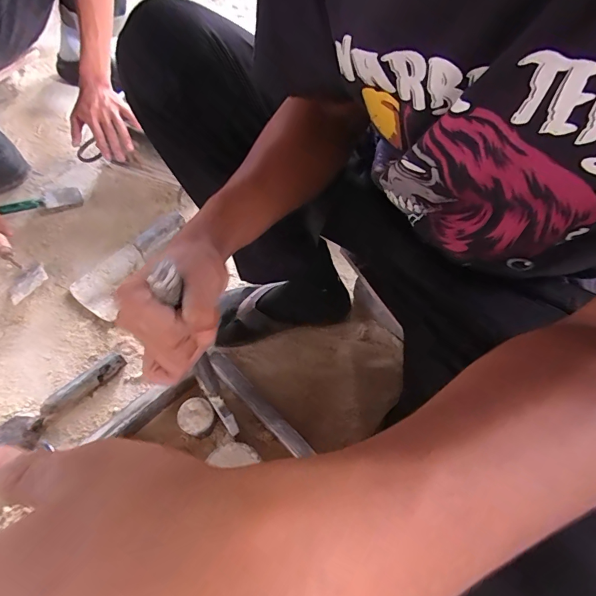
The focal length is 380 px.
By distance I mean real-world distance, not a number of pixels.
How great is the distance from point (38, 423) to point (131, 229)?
38.4 centimetres

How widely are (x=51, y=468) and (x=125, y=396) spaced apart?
0.522m

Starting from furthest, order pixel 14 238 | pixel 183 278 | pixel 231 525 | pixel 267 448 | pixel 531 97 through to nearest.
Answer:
pixel 14 238
pixel 267 448
pixel 183 278
pixel 531 97
pixel 231 525

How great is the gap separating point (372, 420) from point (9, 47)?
40.80 inches

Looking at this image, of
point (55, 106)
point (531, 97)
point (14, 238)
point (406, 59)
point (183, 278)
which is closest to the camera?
point (531, 97)

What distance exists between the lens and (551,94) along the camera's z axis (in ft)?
0.551

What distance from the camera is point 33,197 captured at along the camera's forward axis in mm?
799

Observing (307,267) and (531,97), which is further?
(307,267)

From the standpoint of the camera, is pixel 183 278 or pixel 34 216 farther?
pixel 34 216

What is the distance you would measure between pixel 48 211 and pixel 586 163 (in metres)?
0.895

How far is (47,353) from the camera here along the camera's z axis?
635 mm

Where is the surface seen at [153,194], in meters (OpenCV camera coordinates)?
(-0.316, -0.227, 0.842)

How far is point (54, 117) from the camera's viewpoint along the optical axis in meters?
0.961

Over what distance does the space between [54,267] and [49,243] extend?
7.0 cm

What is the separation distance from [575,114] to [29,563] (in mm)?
248

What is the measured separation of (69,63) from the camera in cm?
101.0

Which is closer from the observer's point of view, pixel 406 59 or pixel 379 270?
pixel 406 59

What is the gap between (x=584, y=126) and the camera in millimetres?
168

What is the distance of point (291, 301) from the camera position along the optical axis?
0.604m

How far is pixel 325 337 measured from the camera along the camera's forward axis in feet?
2.269

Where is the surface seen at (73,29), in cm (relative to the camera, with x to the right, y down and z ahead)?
(-54.3, -65.1, 93.1)

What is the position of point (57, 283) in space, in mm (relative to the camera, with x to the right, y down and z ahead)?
(-441, -27, 704)

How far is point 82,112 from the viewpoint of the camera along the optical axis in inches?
28.74
